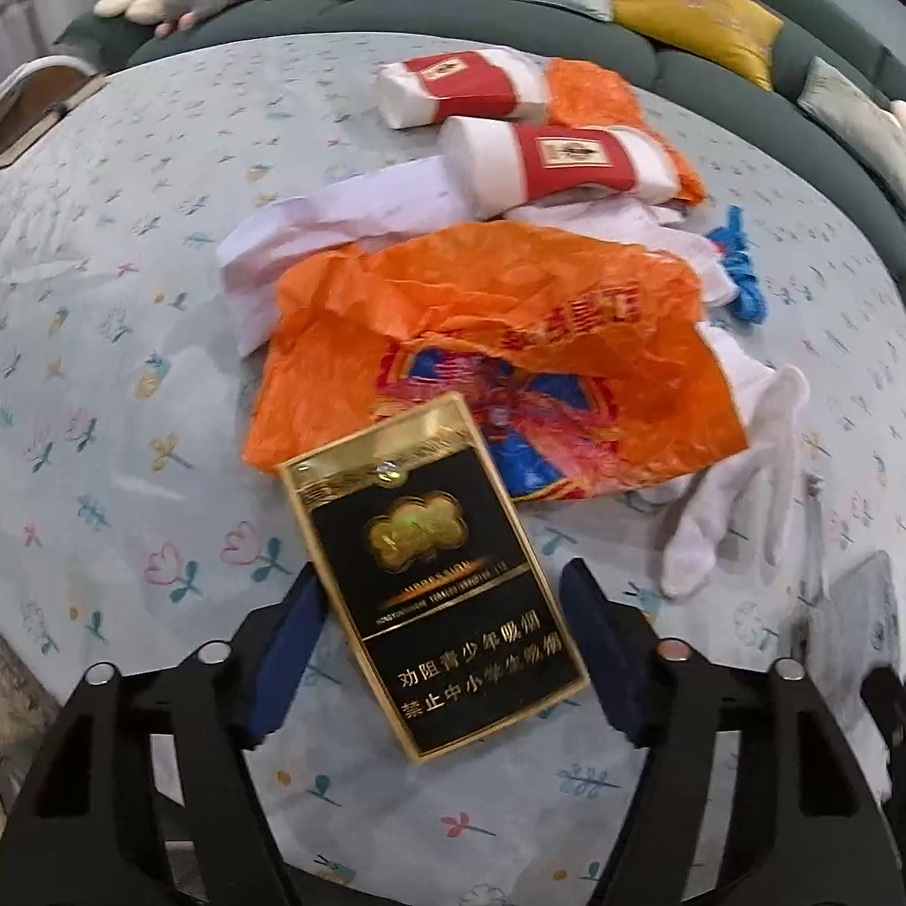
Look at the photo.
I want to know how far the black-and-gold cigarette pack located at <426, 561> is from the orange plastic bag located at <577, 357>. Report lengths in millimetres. The direct distance between the black-and-gold cigarette pack located at <426, 561> and the orange plastic bag located at <577, 357> works out to 71 millimetres.
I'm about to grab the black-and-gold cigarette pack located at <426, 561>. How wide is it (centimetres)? To fit around the black-and-gold cigarette pack located at <426, 561>, the fingers should spread 5.4 centimetres.
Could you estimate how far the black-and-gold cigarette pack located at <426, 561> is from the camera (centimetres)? Looking through the camera, the black-and-gold cigarette pack located at <426, 561> is about 10.9 centimetres away.
